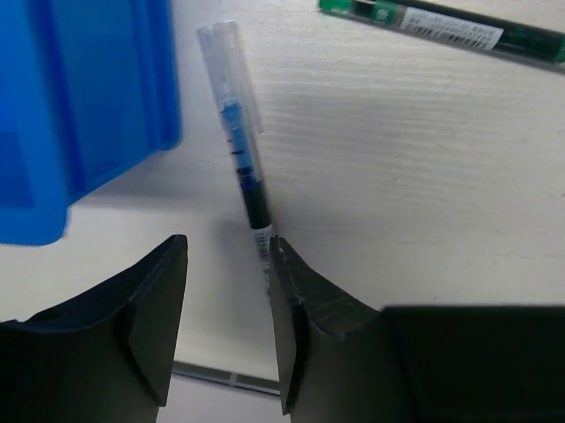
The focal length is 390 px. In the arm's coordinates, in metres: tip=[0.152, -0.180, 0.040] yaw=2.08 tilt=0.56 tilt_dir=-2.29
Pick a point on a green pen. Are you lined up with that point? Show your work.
Green pen: pixel (443, 24)
Going straight down, the gripper lands at: (244, 211)
Gap right in the image ≈ 0.071 m
Gap up in the image ≈ 0.077 m
Image right, in the arm's axes = (cos(yaw), sin(yaw)) = (cos(2.08), sin(2.08)) = (-0.487, 0.873)
Image up, in the arm's axes = (-sin(yaw), cos(yaw)) = (-0.873, -0.487)
Move = gap right × image right + gap up × image up = 0.071 × (-0.487, 0.873) + 0.077 × (-0.873, -0.487) = (-0.102, 0.024) m
Goal = tip + move = (0.152, -0.180) + (-0.102, 0.024) = (0.050, -0.156) m
Length of the move = √((-0.102)² + 0.024²) = 0.105 m
Lined up (within 0.02 m)? 0.105 ≥ 0.02, so no
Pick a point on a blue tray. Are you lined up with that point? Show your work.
Blue tray: pixel (48, 86)
Going straight down, the gripper lands at: (244, 211)
Gap right in the image ≈ -0.029 m
Gap up in the image ≈ 0.062 m
Image right, in the arm's axes = (cos(yaw), sin(yaw)) = (cos(2.08), sin(2.08)) = (-0.487, 0.873)
Image up, in the arm's axes = (-sin(yaw), cos(yaw)) = (-0.873, -0.487)
Move = gap right × image right + gap up × image up = -0.029 × (-0.487, 0.873) + 0.062 × (-0.873, -0.487) = (-0.040, -0.056) m
Goal = tip + move = (0.152, -0.180) + (-0.040, -0.056) = (0.112, -0.236) m
Length of the move = √((-0.040)² + (-0.056)²) = 0.069 m
Lined up (within 0.02 m)? 0.069 ≥ 0.02, so no
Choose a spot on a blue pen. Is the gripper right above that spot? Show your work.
Blue pen: pixel (240, 151)
Going straight down, the gripper lands at: (244, 211)
Gap right in the image ≈ 0.000 m
Gap up in the image ≈ 0.030 m
Image right, in the arm's axes = (cos(yaw), sin(yaw)) = (cos(2.08), sin(2.08)) = (-0.487, 0.873)
Image up, in the arm's axes = (-sin(yaw), cos(yaw)) = (-0.873, -0.487)
Move = gap right × image right + gap up × image up = 0.000 × (-0.487, 0.873) + 0.030 × (-0.873, -0.487) = (-0.026, -0.015) m
Goal = tip + move = (0.152, -0.180) + (-0.026, -0.015) = (0.126, -0.195) m
Length of the move = √((-0.026)² + (-0.015)²) = 0.030 m
Lined up (within 0.02 m)? 0.030 ≥ 0.02, so no
